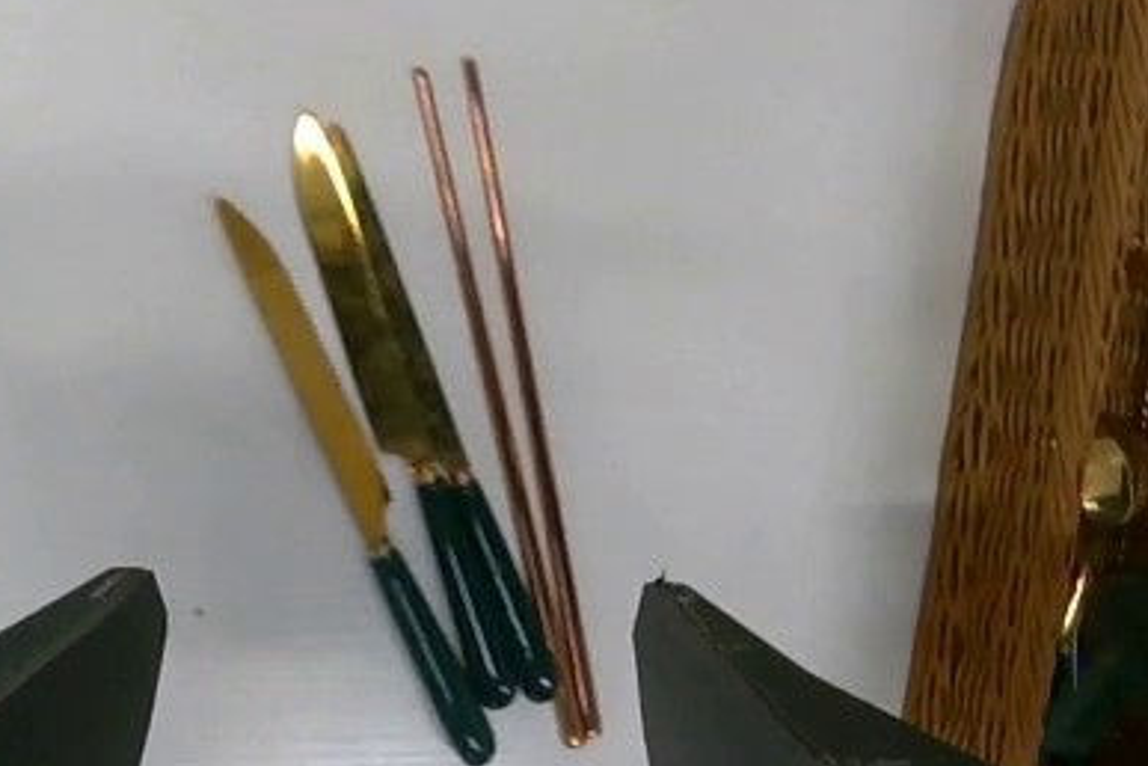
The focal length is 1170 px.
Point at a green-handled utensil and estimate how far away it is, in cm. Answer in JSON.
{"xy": [321, 393], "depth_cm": 35.1}
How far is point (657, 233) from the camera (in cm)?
39.5
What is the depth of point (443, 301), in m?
0.37
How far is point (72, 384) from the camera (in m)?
0.32
